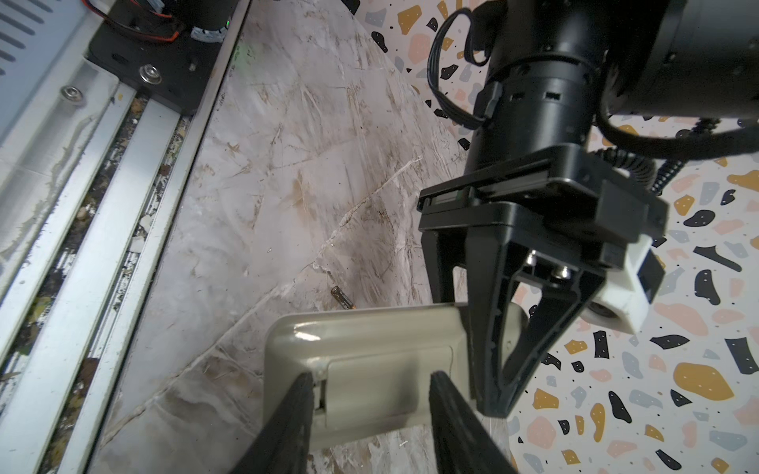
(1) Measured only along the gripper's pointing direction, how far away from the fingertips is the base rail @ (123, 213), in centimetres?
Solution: 11.7 cm
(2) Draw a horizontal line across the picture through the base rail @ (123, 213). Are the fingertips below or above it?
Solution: below
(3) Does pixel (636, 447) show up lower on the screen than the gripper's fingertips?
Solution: yes
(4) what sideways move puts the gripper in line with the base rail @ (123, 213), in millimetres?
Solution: 178 mm to the left
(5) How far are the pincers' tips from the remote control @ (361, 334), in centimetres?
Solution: 1.8 cm
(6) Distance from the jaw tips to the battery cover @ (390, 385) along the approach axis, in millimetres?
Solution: 8 mm
